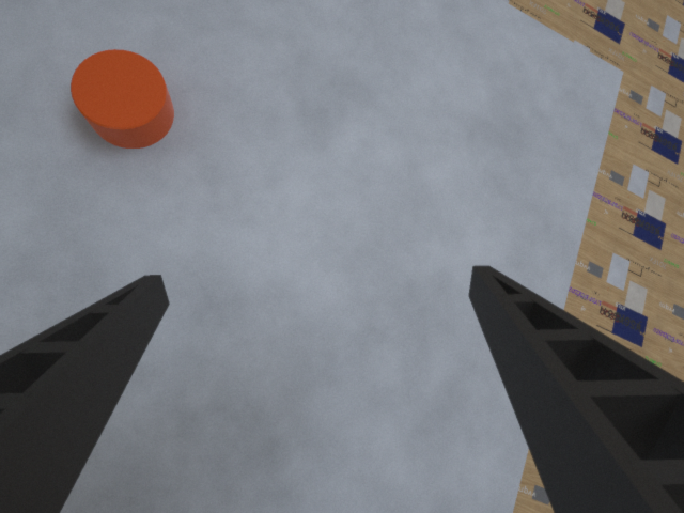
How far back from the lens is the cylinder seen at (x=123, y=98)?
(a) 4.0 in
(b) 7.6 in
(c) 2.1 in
(b)

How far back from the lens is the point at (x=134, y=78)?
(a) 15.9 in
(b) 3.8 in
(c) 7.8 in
(c)

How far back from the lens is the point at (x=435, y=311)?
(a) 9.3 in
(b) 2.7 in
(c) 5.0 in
(a)

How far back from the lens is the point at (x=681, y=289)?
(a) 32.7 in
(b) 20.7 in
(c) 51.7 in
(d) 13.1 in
(c)

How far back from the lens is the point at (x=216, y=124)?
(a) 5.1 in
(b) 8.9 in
(b)

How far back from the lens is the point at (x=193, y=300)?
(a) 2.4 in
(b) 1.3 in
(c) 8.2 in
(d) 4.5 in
(c)

